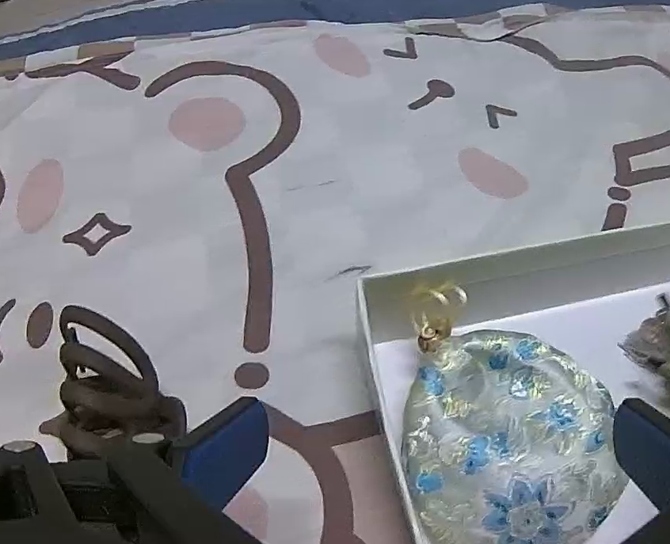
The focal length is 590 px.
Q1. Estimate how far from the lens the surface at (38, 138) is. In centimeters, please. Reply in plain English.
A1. It's roughly 32.3 cm from the lens.

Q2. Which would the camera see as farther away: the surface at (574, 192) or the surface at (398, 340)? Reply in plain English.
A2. The surface at (574, 192), by depth.

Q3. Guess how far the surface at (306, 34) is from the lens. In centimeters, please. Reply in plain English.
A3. 38.3 cm from the camera.

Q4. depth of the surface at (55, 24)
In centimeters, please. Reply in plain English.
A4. Maybe 42.1 cm.

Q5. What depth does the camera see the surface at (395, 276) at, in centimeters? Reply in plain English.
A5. Estimated at 22.9 cm.

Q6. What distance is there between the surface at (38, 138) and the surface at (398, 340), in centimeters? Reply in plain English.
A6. Close to 24.8 cm.

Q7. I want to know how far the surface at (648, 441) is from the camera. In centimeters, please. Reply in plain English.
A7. Looks like 11.5 cm.

